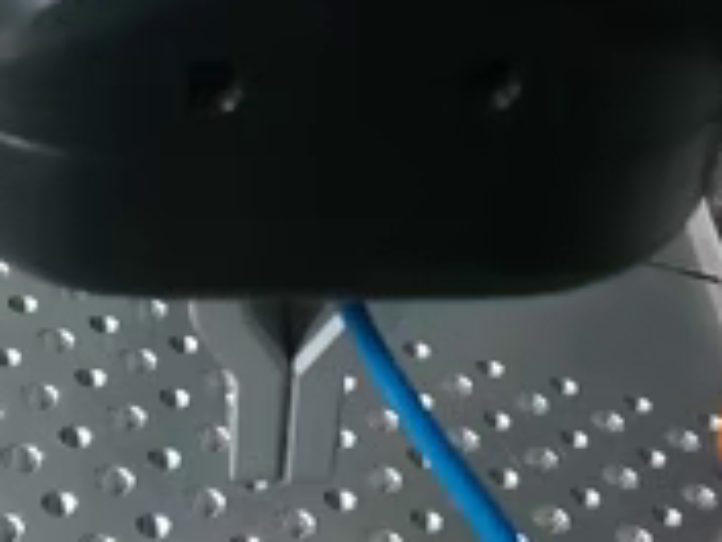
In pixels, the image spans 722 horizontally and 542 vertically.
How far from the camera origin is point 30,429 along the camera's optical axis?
0.259m

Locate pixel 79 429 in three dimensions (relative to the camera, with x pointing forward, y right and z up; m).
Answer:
(0.264, -0.061, -0.034)

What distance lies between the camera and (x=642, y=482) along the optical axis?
31.0 centimetres

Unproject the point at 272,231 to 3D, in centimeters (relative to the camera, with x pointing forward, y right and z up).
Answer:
(8.4, -0.6, 0.3)

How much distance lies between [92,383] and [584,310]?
0.149 metres

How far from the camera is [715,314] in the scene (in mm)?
382

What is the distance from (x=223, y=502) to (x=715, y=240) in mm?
211

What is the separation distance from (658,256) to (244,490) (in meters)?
0.183

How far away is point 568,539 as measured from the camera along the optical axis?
0.285 m

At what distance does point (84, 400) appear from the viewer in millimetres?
271

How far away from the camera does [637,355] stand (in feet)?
1.157

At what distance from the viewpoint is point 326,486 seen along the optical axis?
274 mm

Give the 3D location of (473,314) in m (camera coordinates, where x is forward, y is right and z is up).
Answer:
(0.344, 0.030, -0.012)

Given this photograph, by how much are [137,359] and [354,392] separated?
54 millimetres

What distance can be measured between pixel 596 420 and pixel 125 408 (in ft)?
0.402

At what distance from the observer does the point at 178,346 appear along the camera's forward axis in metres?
0.300

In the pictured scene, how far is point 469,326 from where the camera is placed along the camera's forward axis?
0.339 metres
